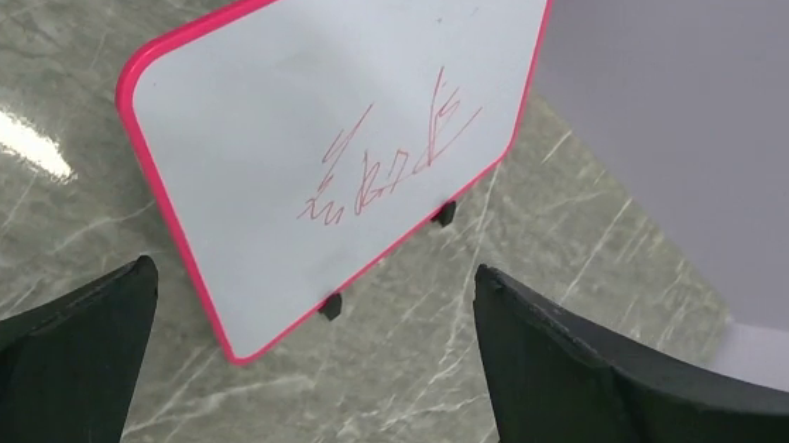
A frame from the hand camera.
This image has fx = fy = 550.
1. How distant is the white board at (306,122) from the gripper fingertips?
Roughly 7.1 inches
